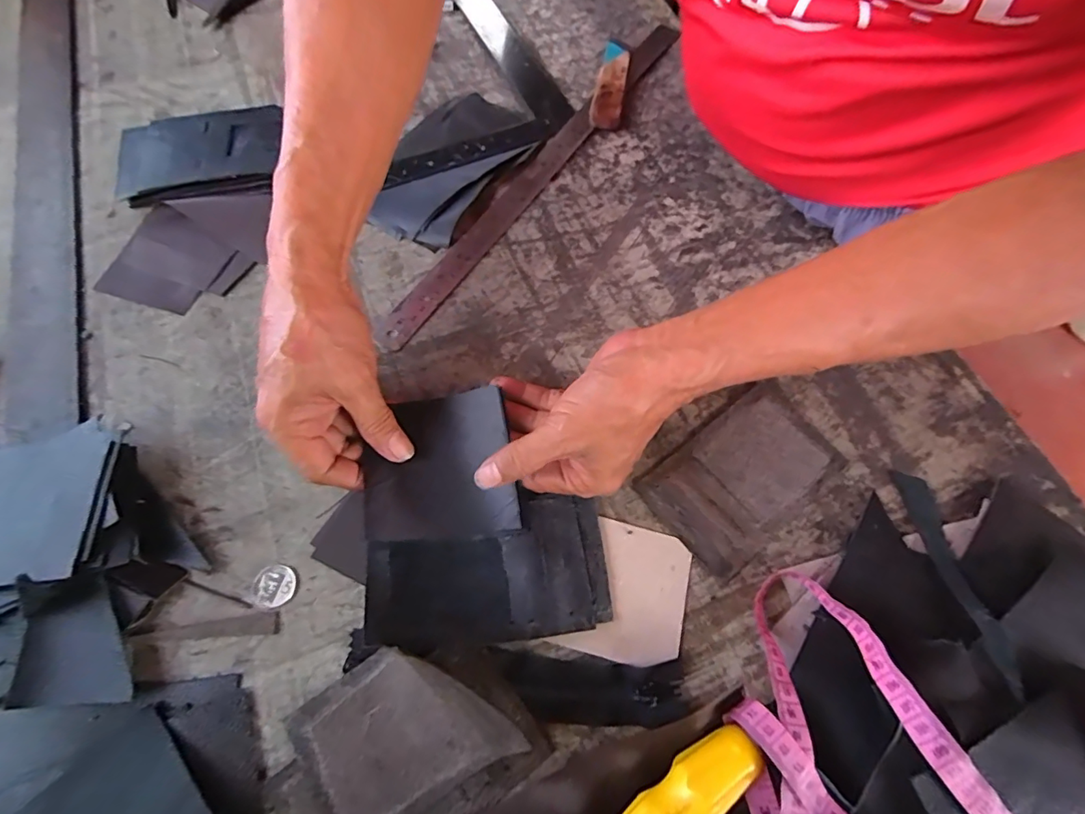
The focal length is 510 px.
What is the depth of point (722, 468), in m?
0.335
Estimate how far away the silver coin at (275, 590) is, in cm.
30.2
